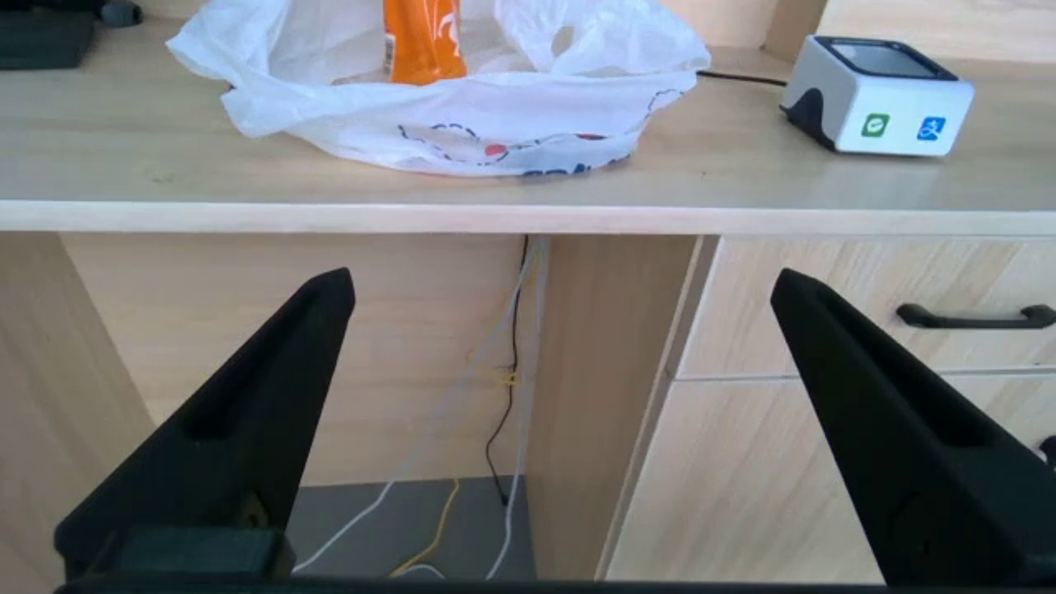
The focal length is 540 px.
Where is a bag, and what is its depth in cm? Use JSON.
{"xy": [479, 124], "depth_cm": 33.0}
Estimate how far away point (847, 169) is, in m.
0.40
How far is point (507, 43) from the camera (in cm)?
45.5
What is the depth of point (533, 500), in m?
1.10
